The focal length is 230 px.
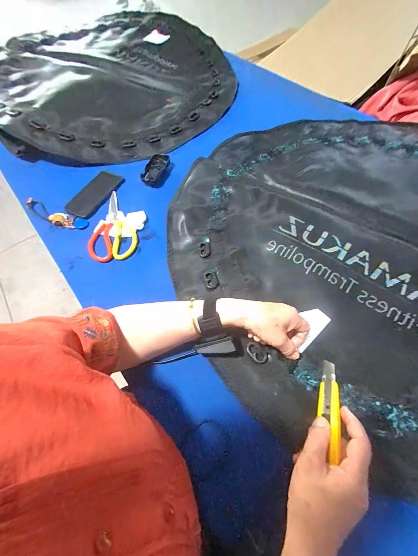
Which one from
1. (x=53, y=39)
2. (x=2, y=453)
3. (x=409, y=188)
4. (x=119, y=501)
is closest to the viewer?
(x=2, y=453)

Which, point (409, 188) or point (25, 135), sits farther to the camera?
point (25, 135)

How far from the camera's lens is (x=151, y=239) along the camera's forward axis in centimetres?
55.2

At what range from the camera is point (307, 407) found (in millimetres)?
358

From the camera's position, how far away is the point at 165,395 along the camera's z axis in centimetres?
39.1

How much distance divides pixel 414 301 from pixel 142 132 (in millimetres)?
844

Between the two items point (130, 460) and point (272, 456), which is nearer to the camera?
point (130, 460)

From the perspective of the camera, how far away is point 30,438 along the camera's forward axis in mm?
185

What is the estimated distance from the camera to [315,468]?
0.270 m

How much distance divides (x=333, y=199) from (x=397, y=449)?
0.512 m

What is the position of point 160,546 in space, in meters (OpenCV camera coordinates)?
(-0.041, 0.225, 0.195)

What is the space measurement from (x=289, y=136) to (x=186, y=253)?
0.506m

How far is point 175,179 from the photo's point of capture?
0.651 m

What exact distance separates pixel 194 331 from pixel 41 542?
0.253 meters

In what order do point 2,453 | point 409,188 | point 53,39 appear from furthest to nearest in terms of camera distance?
1. point 53,39
2. point 409,188
3. point 2,453

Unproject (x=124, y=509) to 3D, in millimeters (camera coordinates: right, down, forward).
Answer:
(-72, 197, 199)

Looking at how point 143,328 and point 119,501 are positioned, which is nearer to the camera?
point 119,501

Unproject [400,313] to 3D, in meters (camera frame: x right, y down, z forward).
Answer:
(0.348, 0.065, 0.424)

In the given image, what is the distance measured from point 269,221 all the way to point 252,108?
0.571m

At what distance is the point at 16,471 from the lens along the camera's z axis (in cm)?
16.5

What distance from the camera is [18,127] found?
0.667m

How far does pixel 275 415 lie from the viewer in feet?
1.185

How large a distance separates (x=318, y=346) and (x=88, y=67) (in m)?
1.165
